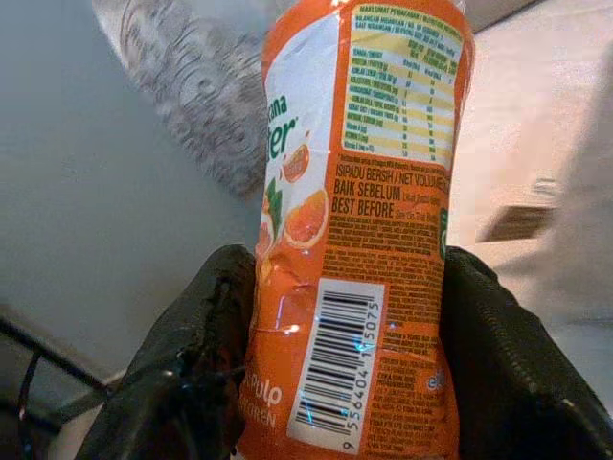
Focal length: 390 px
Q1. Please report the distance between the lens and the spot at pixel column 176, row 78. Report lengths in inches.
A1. about 20.9 in

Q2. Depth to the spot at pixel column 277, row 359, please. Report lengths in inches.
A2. about 2.8 in

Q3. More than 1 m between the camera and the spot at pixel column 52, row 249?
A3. no

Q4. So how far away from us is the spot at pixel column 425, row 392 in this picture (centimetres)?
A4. about 6.8 cm

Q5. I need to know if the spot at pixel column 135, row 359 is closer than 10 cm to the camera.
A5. yes

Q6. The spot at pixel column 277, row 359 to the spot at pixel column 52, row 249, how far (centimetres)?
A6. about 92.8 cm

